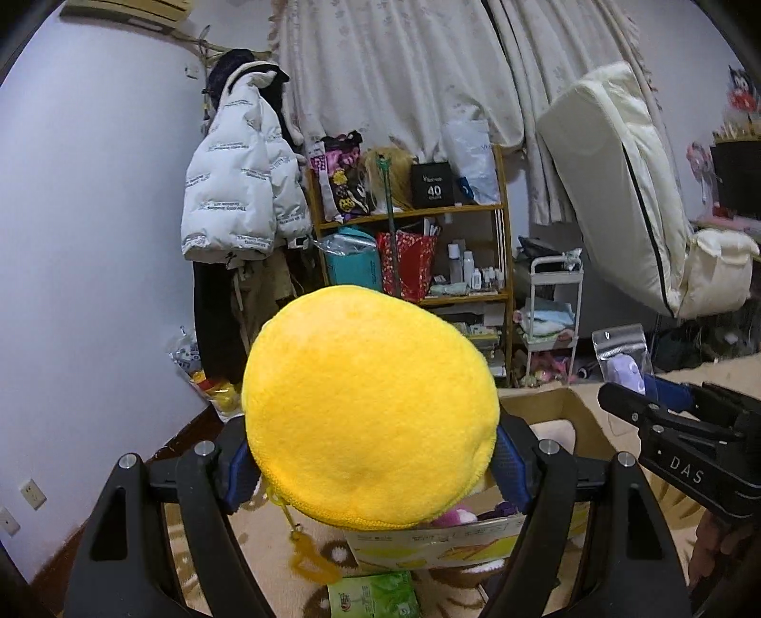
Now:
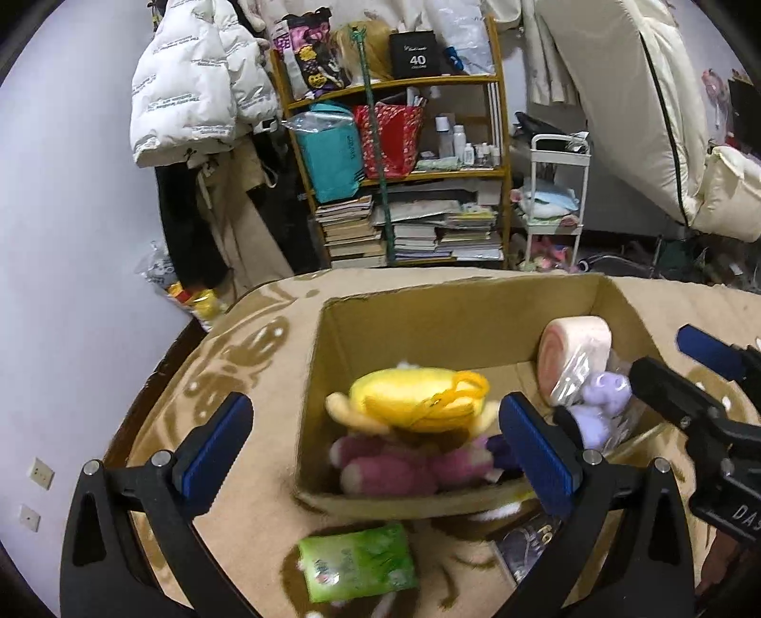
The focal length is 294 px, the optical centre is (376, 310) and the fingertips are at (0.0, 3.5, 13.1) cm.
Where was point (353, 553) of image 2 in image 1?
[370, 588]
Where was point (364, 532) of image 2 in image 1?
[378, 576]
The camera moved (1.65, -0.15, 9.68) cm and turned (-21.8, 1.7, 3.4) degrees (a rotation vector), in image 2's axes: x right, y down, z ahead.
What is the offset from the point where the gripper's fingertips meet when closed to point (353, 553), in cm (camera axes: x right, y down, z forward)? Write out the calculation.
Same point in image 1: (370, 588)
Lens distortion: too large to triangulate
Depth ≈ 14.6 cm
Right of the camera ≈ -1.6 cm
Down from the camera ≈ 16.3 cm
Offset = (right, down, depth) - fingertips = (-1.6, 16.3, 14.6) - (0.0, 3.5, 13.1) = (-1.6, 12.8, 1.5) cm
Is that point where the fingertips would close? no
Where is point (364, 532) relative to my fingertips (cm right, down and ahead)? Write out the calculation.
Same point in image 1: (378, 576)
Lens distortion: too large to triangulate
Depth ≈ 16.0 cm
Right of the camera ≈ -0.9 cm
Down from the camera ≈ 15.4 cm
Offset = (right, down, depth) - fingertips = (-0.9, 15.4, 16.0) - (0.0, 3.5, 13.1) = (-0.9, 11.9, 2.9) cm
Is that point where the fingertips would close? no
